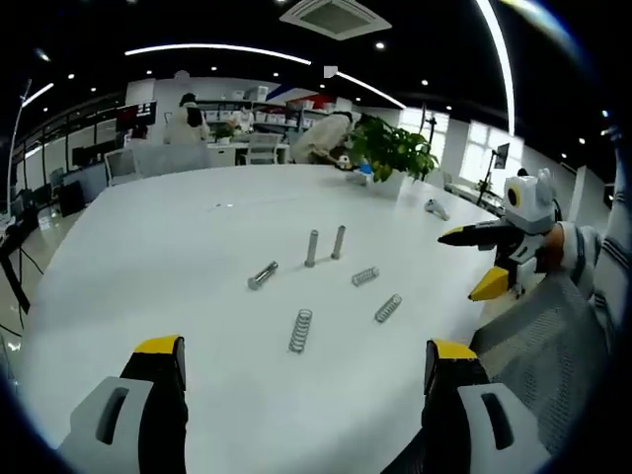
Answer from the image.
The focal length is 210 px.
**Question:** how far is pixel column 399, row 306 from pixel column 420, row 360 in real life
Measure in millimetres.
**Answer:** about 93 millimetres

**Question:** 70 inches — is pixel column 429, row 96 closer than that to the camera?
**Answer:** no

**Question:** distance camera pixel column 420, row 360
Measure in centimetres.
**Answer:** about 18.9 centimetres

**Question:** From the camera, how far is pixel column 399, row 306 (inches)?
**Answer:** about 10.6 inches

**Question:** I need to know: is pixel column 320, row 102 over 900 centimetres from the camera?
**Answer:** no

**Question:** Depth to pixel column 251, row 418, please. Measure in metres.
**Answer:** about 0.124 metres

